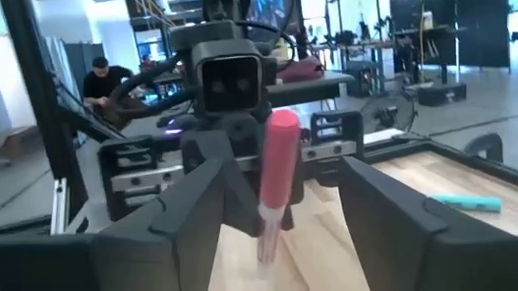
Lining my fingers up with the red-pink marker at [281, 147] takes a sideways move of 0.1 centimeters left.
